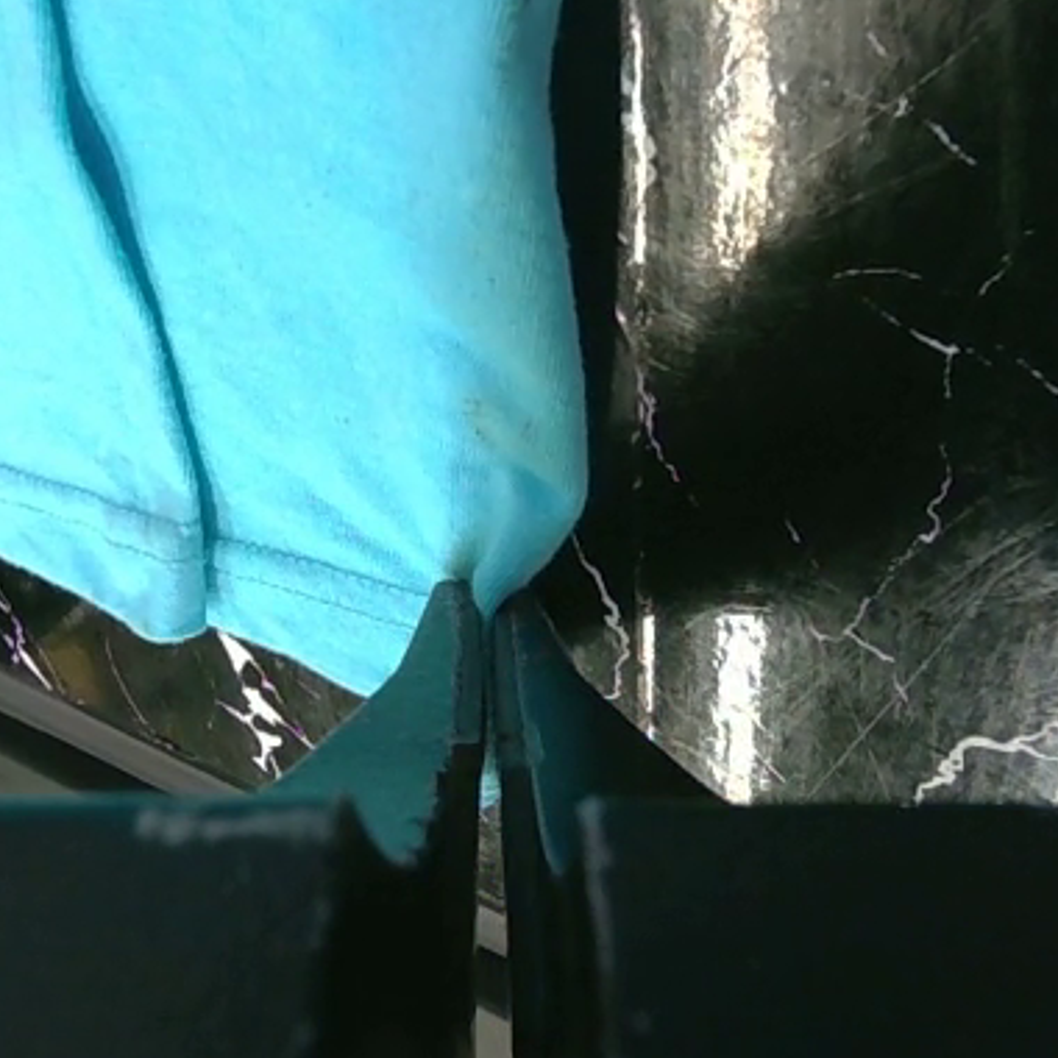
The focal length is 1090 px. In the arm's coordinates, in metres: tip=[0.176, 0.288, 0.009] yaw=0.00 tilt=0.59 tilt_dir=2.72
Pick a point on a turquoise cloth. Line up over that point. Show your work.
Turquoise cloth: pixel (84, 196)
Spot straight below the gripper: (498, 608)
Gap right in the image ≈ -0.060 m
Gap up in the image ≈ 0.049 m
Image right, in the arm's axes = (cos(yaw), sin(yaw)) = (cos(0.00), sin(0.00)) = (1.000, 0.000)
Image up, in the arm's axes = (-sin(yaw), cos(yaw)) = (0.000, 1.000)
Move = gap right × image right + gap up × image up = -0.060 × (1.000, 0.000) + 0.049 × (0.000, 1.000) = (-0.060, 0.049) m
Target = tip + move = (0.176, 0.288) + (-0.060, 0.049) = (0.116, 0.337) m
Length of the move = √((-0.060)² + 0.049²) = 0.077 m
Already lined up (within 0.02 m)? 0.077 ≥ 0.02, so no
